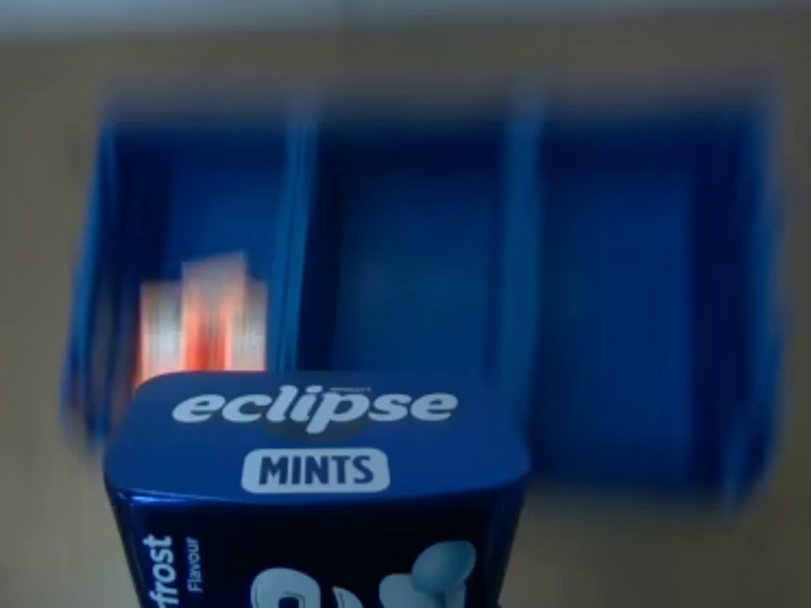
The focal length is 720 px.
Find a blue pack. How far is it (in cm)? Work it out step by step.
Pixel: (317, 487)
Endpoints: (132, 567), (503, 571)
Apparent size = √((503 − 132)² + (571 − 567)²) = 371 px
True size ≈ 3.3 cm
Distance = focal length × true size ÷ apparent size = 720 × 3.3 ÷ 371 = 6.4 cm
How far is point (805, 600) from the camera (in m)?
0.334
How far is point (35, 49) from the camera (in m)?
0.476
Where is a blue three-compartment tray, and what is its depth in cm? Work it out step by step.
Pixel: (522, 247)
Endpoints: (89, 239), (777, 306)
Apparent size = √((777 − 89)² + (306 − 239)²) = 691 px
True size ≈ 30.4 cm
Distance = focal length × true size ÷ apparent size = 720 × 30.4 ÷ 691 = 31.7 cm
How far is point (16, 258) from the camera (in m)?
0.441
